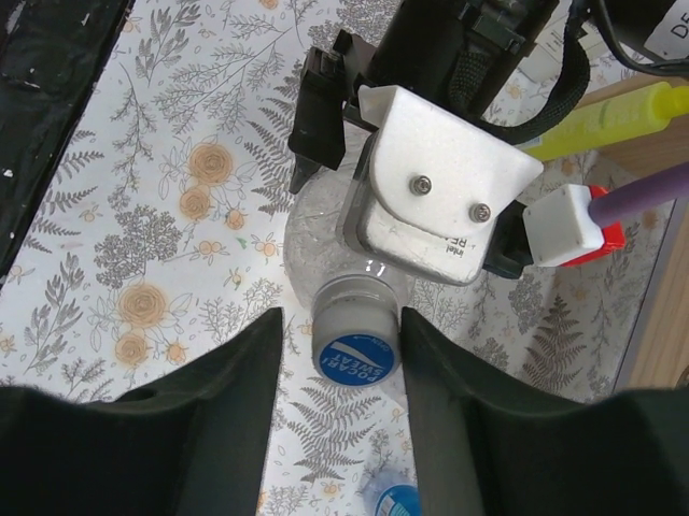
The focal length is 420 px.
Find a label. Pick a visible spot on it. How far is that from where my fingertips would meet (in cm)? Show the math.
Where the fingertips would meet: pixel (340, 317), depth ≈ 14.9 cm
Label: pixel (355, 359), depth ≈ 13.2 cm
Ahead = object depth - fingertip depth = 13.2 - 14.9 = -1.7 cm
Right of the fingertips ≈ 0.5 cm
Down from the fingertips ≈ 1.1 cm
Straight-line distance = sqrt(ahead^2 + right^2 + down^2) = sqrt((-1.7)^2 + 0.5^2 + 1.1^2) = 2.1 cm
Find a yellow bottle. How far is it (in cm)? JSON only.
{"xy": [642, 112], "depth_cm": 35.5}
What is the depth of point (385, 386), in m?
0.471
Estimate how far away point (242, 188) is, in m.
0.412
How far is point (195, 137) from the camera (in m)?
0.397
